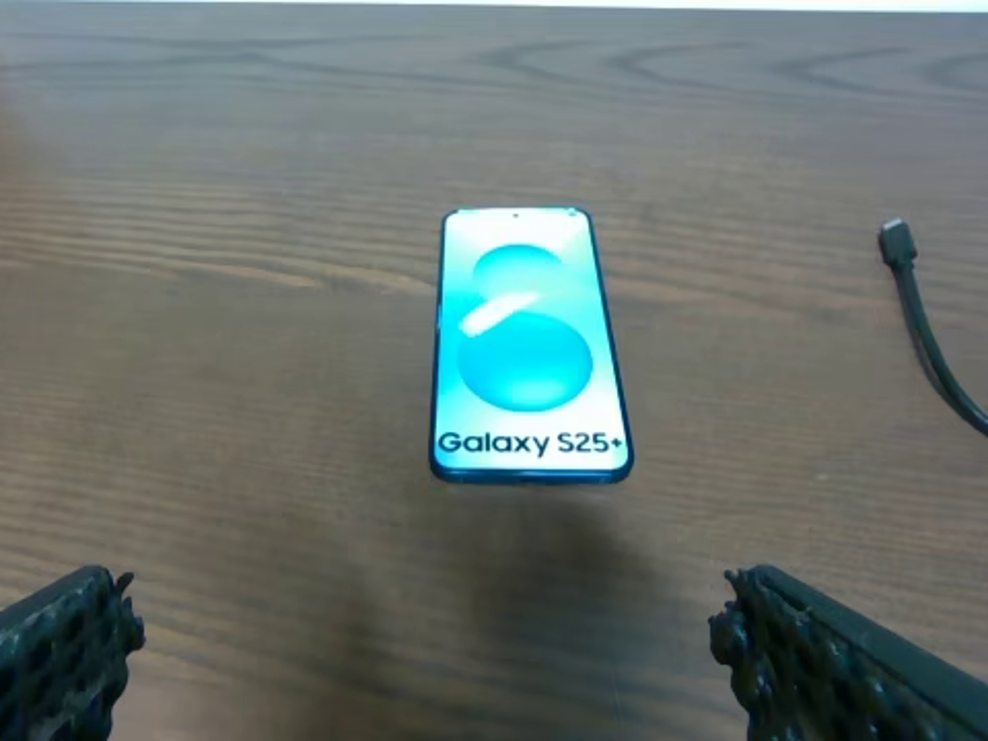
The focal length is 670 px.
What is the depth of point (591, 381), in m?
0.27
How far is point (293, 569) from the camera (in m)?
0.23
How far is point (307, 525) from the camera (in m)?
0.24
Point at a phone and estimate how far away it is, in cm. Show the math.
Location: (530, 418)
Endpoints: (437, 345), (614, 345)
Size in pixels = 614 - 437 = 177 px
Actual size: about 7.3 cm
Distance = focal length * actual size / size in pixels = 670 * 7.3 / 177 = 27.6 cm
